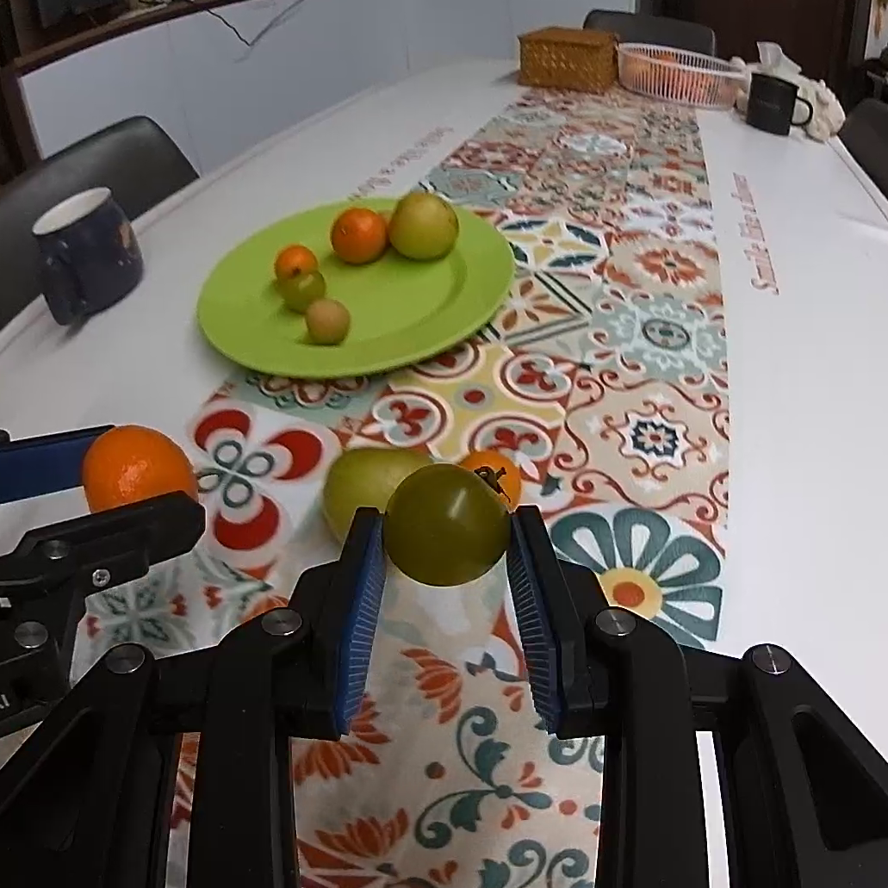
Q: need distance the dark blue mug at [86, 255] to the pink basket at [675, 71]
A: roughly 87.9 cm
Q: depth check: the small green fruit at [447, 523] vs the green plate at [438, 304], which is farther
A: the green plate
Q: need width of the small green fruit at [447, 523]
A: roughly 2.7 cm
Q: What depth does the camera see the wicker box at [567, 58] at?
A: roughly 77.2 cm
Q: Of the dark blue mug at [86, 255] and the black mug at [773, 103], which sits deeper in the scene?
A: the black mug
